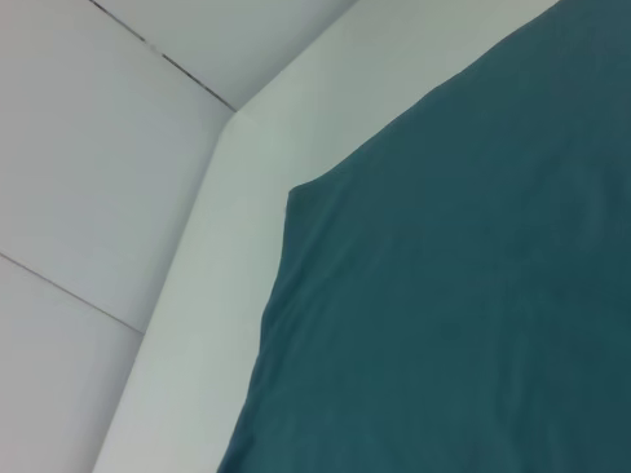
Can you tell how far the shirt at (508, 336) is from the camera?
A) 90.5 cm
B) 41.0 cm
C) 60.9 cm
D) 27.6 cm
B
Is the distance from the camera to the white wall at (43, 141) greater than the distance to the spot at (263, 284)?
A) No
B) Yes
B
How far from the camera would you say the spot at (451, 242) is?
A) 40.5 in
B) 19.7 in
B
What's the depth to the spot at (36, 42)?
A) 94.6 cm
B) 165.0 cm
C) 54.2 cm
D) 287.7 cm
A
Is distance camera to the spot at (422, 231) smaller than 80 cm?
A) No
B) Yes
B
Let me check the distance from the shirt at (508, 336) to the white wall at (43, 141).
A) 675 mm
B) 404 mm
A
